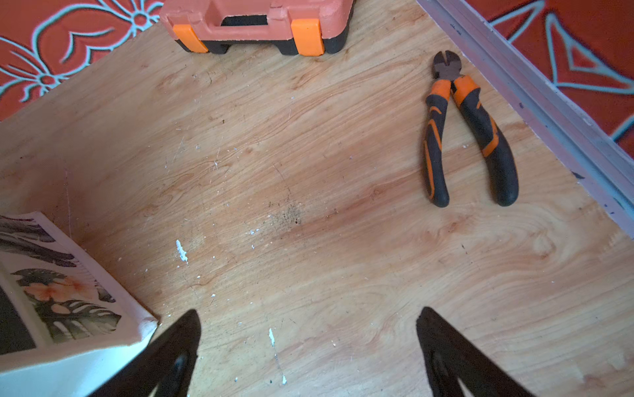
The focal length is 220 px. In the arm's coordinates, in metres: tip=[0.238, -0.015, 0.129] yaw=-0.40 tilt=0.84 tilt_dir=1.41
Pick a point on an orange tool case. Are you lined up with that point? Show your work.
Orange tool case: pixel (304, 26)
Spot straight below the gripper: (344, 298)
Gap right in the image ≈ -0.028 m
Gap up in the image ≈ 0.269 m
Image right, in the arm's axes = (cos(yaw), sin(yaw)) = (cos(-0.40), sin(-0.40)) = (0.921, -0.389)
Image up, in the arm's axes = (-sin(yaw), cos(yaw)) = (0.389, 0.921)
Move = gap right × image right + gap up × image up = -0.028 × (0.921, -0.389) + 0.269 × (0.389, 0.921) = (0.079, 0.259) m
New position = tip + move = (0.238, -0.015) + (0.079, 0.259) = (0.317, 0.244) m
Distance to move = √(0.079² + 0.259²) = 0.271 m
Lined up (within 0.02 m)? 0.271 ≥ 0.02, so no
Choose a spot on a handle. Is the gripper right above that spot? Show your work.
Handle: pixel (489, 137)
Spot straight below the gripper: (344, 298)
Gap right in the image ≈ 0.134 m
Gap up in the image ≈ 0.126 m
Image right, in the arm's axes = (cos(yaw), sin(yaw)) = (cos(-0.40), sin(-0.40)) = (0.921, -0.389)
Image up, in the arm's axes = (-sin(yaw), cos(yaw)) = (0.389, 0.921)
Move = gap right × image right + gap up × image up = 0.134 × (0.921, -0.389) + 0.126 × (0.389, 0.921) = (0.172, 0.064) m
New position = tip + move = (0.238, -0.015) + (0.172, 0.064) = (0.410, 0.049) m
Distance to move = √(0.172² + 0.064²) = 0.184 m
Lined up (within 0.02 m)? 0.184 ≥ 0.02, so no
